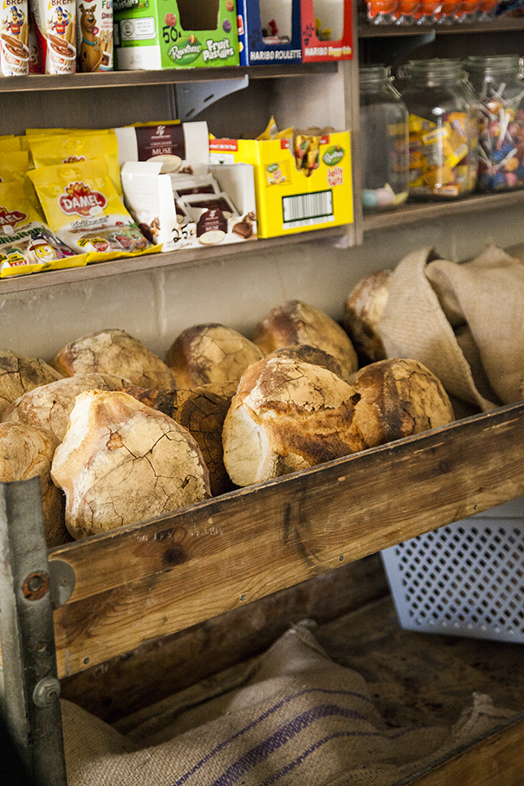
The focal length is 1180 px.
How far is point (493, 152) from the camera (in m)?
2.259
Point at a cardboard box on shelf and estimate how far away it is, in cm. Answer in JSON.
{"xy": [294, 183], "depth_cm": 196.7}
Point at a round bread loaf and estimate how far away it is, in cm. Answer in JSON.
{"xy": [124, 463], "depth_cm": 150.4}
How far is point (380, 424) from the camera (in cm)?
169.8
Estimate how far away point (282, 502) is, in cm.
151.3
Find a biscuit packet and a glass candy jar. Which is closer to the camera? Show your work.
Biscuit packet: pixel (88, 210), depth ≈ 185.6 cm
Glass candy jar: pixel (382, 141), depth ≈ 212.6 cm
Comparison: 185.6 < 212.6
Answer: biscuit packet
